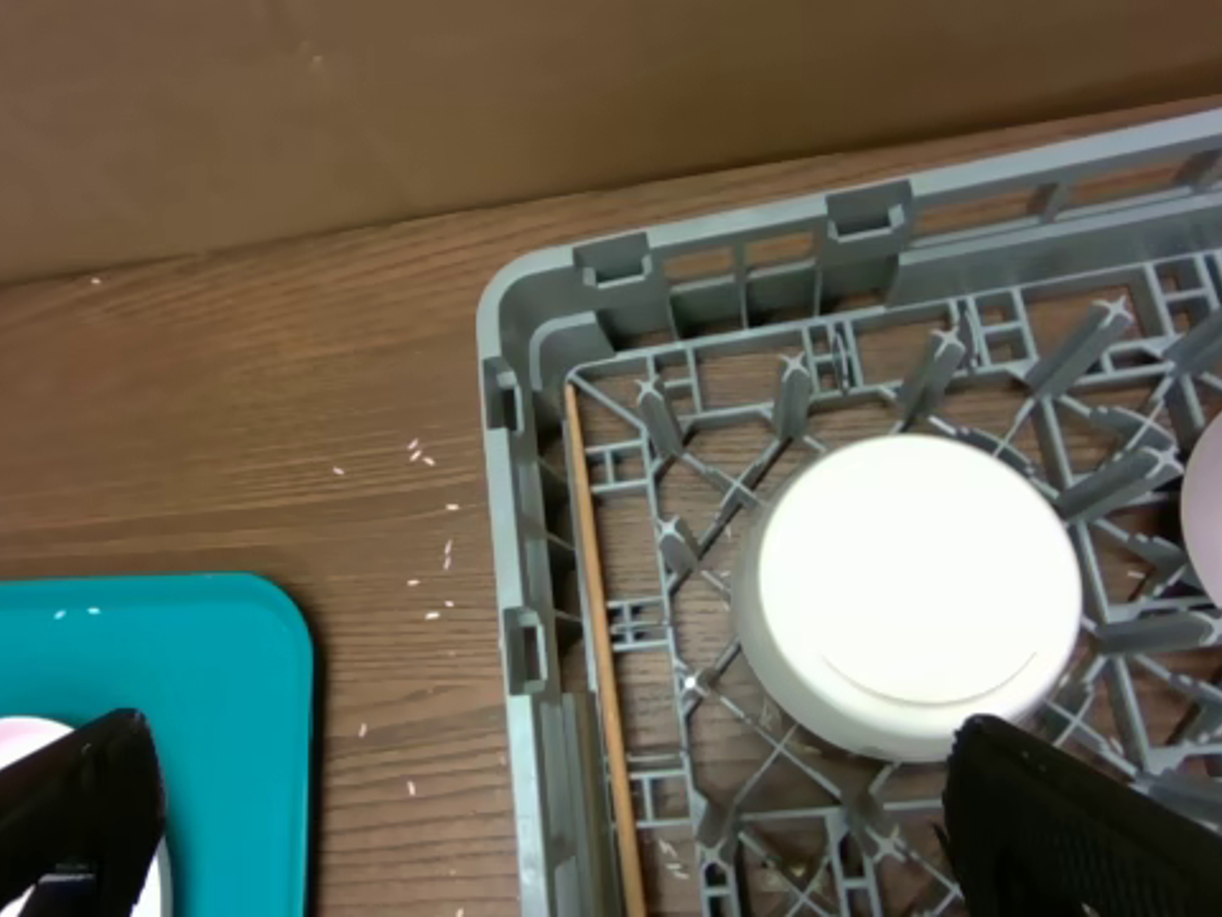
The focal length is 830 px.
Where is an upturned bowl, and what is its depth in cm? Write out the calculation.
Location: (915, 599)
Edge pixels: (757, 675), (1056, 516)
Apparent size = √((1056 − 757)² + (675 − 516)²) = 339 px
Real size ≈ 11.0 cm
Depth = focal length × real size ÷ apparent size = 830 × 11.0 ÷ 339 = 26.9 cm
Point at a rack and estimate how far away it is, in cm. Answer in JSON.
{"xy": [584, 281], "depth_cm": 33.3}
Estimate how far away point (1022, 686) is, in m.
0.25
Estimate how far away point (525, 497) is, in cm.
31.4
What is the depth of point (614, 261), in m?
0.32
